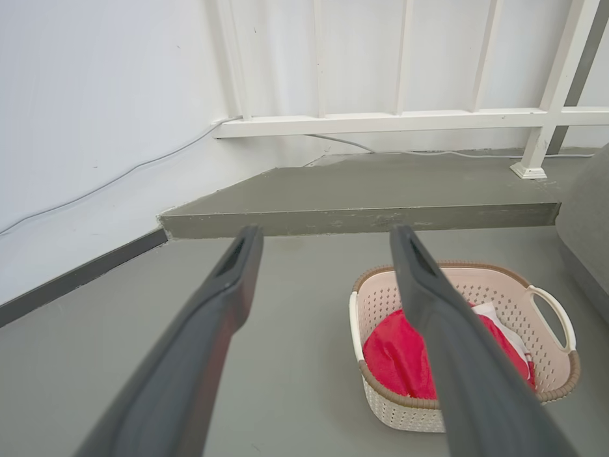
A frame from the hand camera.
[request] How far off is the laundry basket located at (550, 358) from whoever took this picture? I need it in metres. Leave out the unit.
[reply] 0.422
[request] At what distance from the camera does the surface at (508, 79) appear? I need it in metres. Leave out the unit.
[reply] 0.901
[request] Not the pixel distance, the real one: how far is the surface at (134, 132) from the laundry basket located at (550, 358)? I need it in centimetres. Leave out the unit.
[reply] 85.0
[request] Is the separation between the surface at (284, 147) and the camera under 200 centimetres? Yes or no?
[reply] Yes.
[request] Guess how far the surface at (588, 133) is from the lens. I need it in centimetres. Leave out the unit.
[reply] 93.3
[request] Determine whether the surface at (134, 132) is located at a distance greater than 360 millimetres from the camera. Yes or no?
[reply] Yes.
